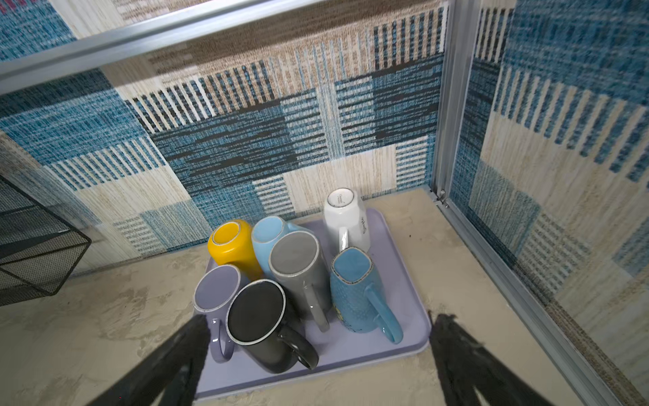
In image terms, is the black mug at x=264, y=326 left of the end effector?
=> yes
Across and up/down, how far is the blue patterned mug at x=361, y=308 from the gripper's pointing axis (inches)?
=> 2.2 right, then 6.4 down
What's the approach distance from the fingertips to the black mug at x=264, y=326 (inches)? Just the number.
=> 4.8
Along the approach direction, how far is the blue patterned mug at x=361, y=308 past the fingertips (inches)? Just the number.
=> 5.7
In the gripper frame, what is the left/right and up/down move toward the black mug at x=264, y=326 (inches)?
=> 2.6 left, then 6.4 down
